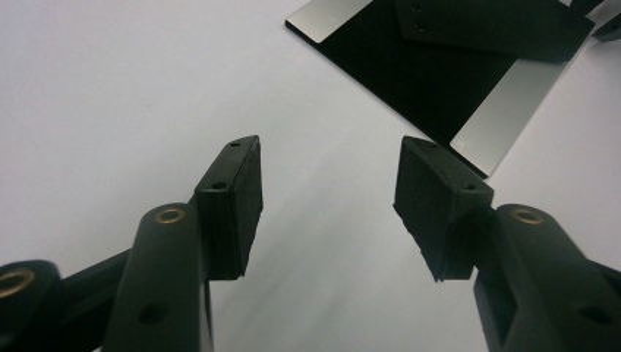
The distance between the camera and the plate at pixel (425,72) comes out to 20.7 centimetres.
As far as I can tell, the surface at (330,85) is 19.7 centimetres from the camera.
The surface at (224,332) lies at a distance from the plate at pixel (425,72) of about 18.9 centimetres.
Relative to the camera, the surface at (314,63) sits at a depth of 20.2 centimetres.
